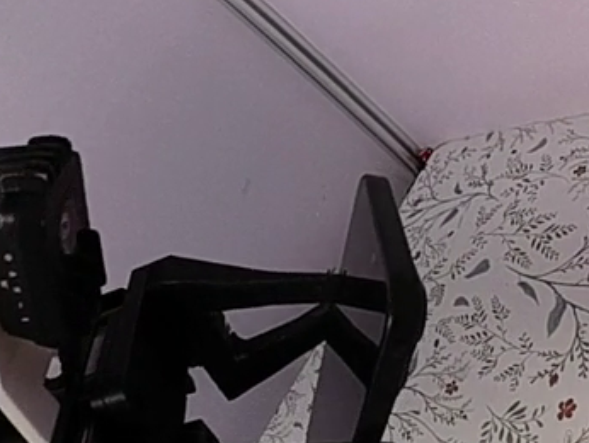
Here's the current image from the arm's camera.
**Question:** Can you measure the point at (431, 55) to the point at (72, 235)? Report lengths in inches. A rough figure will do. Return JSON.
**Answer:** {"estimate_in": 23}

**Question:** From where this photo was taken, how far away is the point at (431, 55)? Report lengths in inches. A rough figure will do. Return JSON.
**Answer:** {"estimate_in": 26}

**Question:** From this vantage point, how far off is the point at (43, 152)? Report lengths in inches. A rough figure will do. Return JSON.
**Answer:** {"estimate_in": 6}

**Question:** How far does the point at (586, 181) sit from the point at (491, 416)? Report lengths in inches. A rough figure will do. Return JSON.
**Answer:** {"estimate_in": 10}

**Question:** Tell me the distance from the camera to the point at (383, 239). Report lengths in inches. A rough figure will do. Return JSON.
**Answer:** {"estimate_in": 6}

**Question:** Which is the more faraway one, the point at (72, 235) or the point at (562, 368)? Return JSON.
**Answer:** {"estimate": "point at (562, 368)"}

